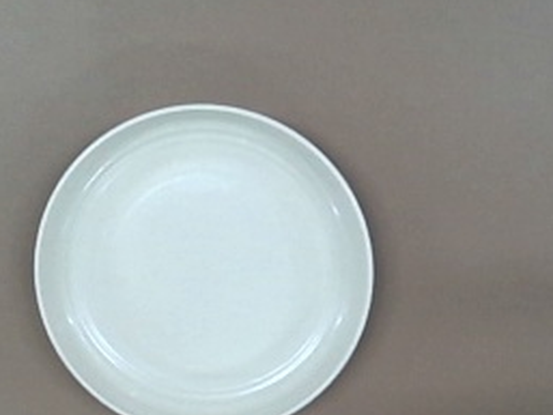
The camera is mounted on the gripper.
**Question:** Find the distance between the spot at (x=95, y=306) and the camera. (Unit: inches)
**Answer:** 19.9 inches from the camera.

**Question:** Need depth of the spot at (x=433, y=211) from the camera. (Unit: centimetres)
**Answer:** About 51.1 centimetres from the camera.

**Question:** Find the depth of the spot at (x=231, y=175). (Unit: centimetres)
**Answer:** Somewhere near 50.1 centimetres.

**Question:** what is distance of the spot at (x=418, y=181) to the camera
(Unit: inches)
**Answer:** Roughly 20.0 inches.

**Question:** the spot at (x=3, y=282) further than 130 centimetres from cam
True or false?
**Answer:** false

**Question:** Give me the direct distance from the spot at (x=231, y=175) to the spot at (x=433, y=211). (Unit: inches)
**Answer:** Just about 4.9 inches.

